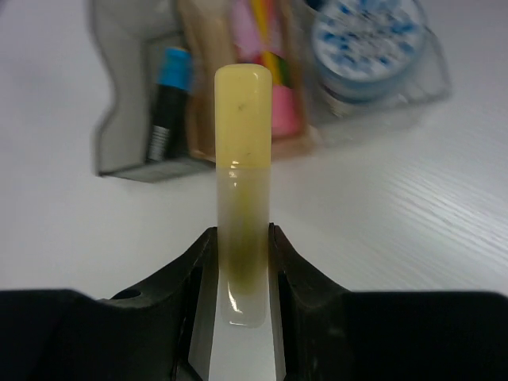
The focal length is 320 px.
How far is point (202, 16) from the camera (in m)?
0.285
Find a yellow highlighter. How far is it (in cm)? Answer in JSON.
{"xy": [242, 85], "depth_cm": 12.0}
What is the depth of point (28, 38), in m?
0.369
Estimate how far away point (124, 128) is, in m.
0.275
